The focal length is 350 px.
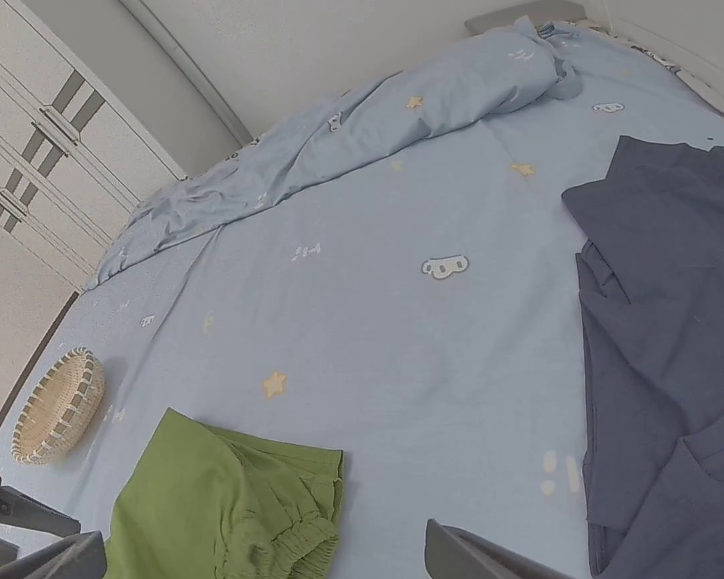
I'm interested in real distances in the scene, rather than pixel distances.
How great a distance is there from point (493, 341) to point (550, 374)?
60 millimetres

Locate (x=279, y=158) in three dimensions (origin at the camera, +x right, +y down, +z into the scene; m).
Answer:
(-0.176, -0.307, 0.786)

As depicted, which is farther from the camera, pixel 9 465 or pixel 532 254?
pixel 9 465

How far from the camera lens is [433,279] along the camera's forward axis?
405 millimetres

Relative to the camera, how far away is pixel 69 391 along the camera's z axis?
1.835 feet

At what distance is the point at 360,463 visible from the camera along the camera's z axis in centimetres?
27.8

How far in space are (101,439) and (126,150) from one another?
52.44 inches

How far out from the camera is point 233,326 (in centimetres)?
49.5

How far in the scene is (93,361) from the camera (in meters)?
0.505

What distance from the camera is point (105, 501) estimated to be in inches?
13.00

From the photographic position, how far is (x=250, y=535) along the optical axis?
0.684ft

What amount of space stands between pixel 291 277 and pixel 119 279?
839 millimetres

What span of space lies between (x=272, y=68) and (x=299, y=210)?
4.051 ft

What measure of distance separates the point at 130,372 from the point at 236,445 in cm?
37.2

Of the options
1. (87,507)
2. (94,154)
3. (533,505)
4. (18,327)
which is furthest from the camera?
(18,327)

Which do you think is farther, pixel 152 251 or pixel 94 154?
pixel 94 154

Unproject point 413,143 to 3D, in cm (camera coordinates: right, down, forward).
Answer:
(10.4, -27.5, 67.1)

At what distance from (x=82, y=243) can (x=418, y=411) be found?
2.230m

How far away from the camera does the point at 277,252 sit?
59.3cm

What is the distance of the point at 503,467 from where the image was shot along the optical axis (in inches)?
9.39

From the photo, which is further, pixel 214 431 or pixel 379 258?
pixel 379 258

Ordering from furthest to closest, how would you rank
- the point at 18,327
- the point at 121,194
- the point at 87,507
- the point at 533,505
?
1. the point at 18,327
2. the point at 121,194
3. the point at 87,507
4. the point at 533,505

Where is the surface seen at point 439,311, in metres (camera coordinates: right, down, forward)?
(0.081, 0.021, 0.369)
